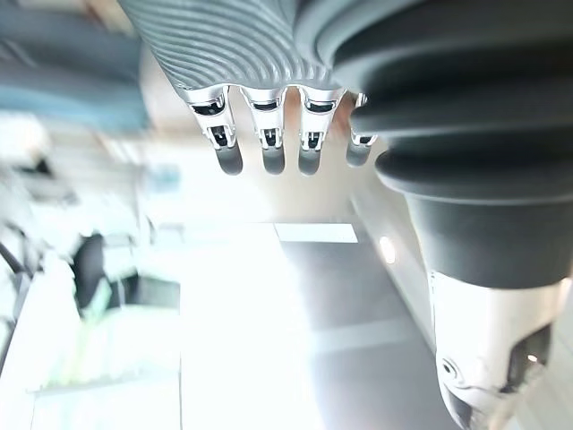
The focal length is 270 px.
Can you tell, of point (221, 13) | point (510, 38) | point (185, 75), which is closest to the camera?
point (510, 38)

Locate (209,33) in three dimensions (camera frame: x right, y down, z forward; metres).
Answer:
(-0.022, -0.050, 0.072)

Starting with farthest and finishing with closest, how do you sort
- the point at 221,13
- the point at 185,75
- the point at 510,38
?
the point at 185,75
the point at 221,13
the point at 510,38

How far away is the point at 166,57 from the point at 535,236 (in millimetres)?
111

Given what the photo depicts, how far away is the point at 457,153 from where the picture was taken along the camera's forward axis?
0.061 meters

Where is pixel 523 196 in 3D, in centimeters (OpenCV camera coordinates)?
(4.6, -0.5, 5.5)

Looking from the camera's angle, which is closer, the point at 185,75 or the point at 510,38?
the point at 510,38

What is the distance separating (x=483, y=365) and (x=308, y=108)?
125 mm

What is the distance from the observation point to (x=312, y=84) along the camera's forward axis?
8.5cm

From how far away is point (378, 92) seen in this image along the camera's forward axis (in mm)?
64

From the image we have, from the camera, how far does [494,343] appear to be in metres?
0.075

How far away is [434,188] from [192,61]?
3.08 inches

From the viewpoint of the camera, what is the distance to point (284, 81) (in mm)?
85

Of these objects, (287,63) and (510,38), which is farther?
(287,63)

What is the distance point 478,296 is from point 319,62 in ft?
0.248

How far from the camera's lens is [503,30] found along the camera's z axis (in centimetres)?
4.3

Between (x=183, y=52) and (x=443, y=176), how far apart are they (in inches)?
3.11

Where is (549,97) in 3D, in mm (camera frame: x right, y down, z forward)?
(43, -21, 45)

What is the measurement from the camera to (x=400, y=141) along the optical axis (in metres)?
0.071

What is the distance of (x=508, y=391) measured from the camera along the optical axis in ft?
0.263

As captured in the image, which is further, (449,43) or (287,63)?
(287,63)

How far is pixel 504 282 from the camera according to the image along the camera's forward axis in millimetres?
68
